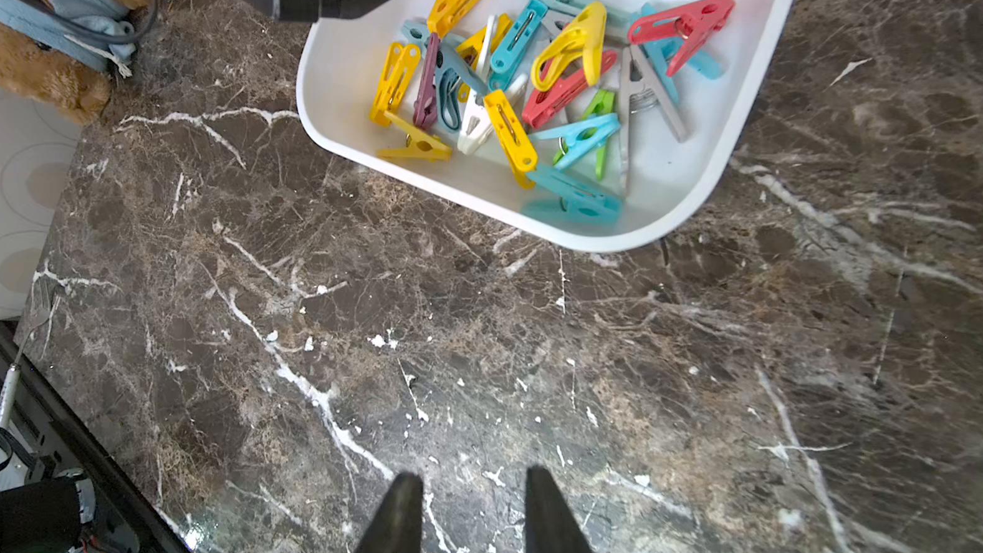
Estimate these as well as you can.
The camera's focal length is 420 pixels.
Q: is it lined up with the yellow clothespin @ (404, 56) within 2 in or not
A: No.
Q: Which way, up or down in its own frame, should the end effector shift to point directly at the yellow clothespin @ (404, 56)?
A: Go up.
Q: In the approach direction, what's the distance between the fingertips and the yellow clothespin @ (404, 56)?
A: The yellow clothespin @ (404, 56): 9.8 in.
